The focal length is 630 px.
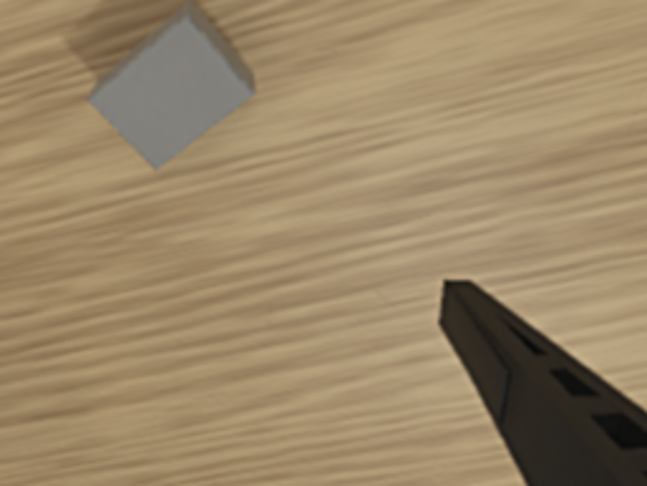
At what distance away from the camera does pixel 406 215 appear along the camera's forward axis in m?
0.260

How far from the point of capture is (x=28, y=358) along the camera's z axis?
0.911 feet

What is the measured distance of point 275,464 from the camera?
0.333 metres

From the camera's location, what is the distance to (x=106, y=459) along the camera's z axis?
0.318 m

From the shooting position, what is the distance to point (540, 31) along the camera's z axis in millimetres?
225

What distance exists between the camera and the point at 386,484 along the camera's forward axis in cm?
34.9

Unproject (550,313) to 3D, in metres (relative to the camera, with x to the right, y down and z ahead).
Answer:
(0.097, 0.029, 0.297)

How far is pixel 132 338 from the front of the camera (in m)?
0.278

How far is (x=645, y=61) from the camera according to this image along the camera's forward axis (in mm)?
237

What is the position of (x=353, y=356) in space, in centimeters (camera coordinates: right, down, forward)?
(1.2, 5.0, 29.8)
